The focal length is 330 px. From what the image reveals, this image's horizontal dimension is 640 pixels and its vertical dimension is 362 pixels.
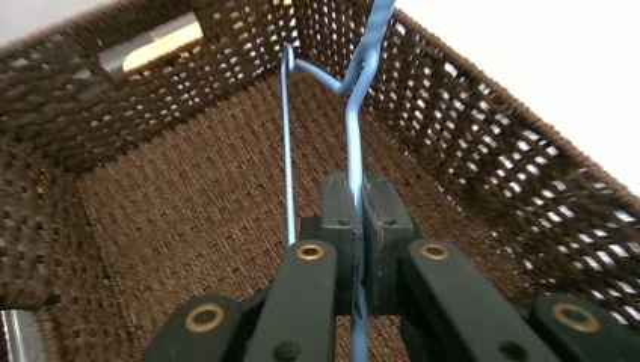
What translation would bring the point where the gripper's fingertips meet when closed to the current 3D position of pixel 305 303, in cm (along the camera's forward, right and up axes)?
(-5.7, -1.2, -1.4)

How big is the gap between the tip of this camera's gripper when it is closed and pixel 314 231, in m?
0.029

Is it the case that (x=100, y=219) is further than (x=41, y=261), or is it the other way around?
(x=100, y=219)

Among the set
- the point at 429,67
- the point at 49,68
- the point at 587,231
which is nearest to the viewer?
the point at 587,231

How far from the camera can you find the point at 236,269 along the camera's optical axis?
0.250 metres

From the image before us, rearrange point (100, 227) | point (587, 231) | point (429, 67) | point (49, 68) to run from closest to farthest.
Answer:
1. point (587, 231)
2. point (429, 67)
3. point (49, 68)
4. point (100, 227)

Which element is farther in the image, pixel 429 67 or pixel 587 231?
pixel 429 67

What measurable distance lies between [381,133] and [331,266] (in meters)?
0.236

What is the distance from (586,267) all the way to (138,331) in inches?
11.45

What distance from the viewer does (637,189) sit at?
260 mm

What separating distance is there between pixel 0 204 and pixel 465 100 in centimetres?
27.8

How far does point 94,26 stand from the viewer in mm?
225

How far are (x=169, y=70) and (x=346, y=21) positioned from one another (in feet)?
0.506

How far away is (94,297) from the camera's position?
8.79 inches

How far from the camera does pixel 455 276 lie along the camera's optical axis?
0.063 metres

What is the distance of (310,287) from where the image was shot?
2.40 inches

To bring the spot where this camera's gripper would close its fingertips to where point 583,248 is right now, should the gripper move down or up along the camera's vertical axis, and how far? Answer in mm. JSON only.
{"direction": "down", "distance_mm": 28}

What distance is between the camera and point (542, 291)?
0.220 metres

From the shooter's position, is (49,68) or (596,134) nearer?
(49,68)

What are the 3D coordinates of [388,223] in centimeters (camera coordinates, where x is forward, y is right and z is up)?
(8.1, 1.7, -1.1)

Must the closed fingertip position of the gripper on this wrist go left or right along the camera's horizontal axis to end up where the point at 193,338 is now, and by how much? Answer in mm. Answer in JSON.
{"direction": "left", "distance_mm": 30}

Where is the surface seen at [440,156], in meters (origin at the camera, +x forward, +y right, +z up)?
(0.241, 0.088, 0.019)

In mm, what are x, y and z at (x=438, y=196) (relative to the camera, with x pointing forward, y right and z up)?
(260, 94, -12)

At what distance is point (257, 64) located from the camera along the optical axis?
324mm

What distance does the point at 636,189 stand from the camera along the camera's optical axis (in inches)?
10.23

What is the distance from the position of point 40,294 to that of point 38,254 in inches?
1.16

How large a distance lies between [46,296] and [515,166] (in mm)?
276
